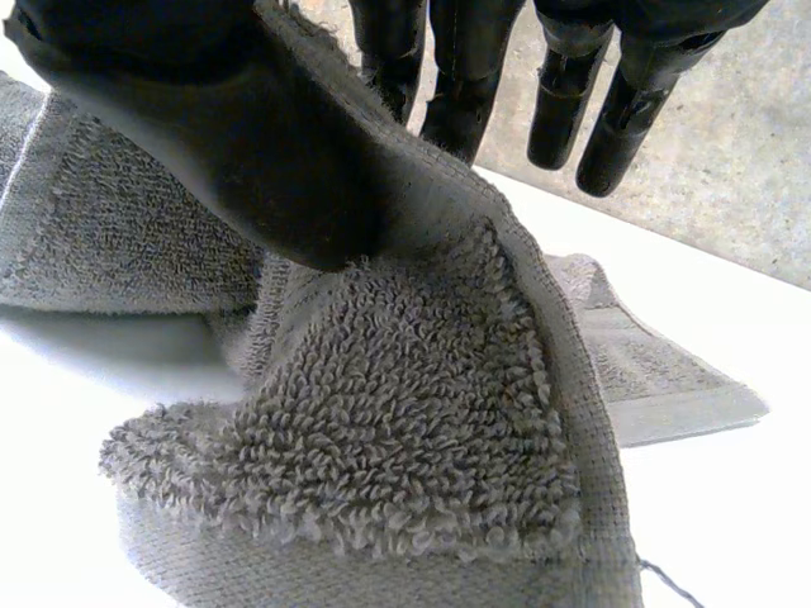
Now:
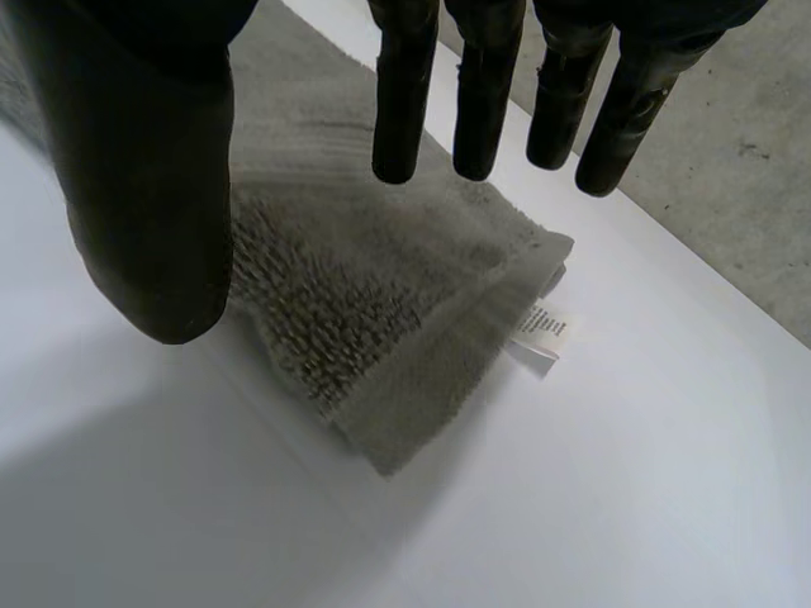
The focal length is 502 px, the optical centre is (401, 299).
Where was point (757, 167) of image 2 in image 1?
out of view
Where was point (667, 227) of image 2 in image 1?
[782, 279]
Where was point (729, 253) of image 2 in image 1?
out of view
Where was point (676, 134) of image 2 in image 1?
[759, 195]
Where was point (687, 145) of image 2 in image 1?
[774, 201]
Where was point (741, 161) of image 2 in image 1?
out of view
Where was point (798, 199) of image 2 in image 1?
out of view
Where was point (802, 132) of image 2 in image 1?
out of view
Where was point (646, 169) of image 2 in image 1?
[740, 232]
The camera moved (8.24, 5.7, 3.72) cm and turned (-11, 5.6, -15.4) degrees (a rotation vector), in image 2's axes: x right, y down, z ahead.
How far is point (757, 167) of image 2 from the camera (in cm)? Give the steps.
Match in image 1: out of view, so can't triangulate
Estimated depth ≈ 49.7 cm
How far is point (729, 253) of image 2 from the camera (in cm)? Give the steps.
Match in image 1: out of view, so can't triangulate
Estimated depth ≈ 53.2 cm
